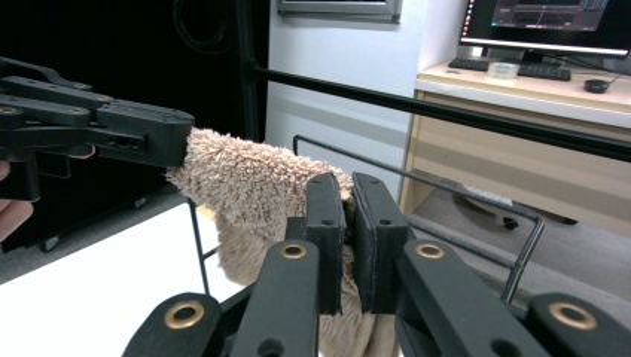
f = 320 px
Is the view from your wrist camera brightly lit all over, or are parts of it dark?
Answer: It is unevenly lit, with a very dark area at the upper left and a bright white surface below it.
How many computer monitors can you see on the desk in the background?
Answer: One
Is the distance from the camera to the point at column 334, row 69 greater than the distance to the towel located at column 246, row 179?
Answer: yes
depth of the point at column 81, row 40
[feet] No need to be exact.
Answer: approximately 4 feet
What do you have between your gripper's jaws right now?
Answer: A fluffy beige cloth
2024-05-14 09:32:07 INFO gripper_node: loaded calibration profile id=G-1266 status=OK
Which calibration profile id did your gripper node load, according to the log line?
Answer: G-1266
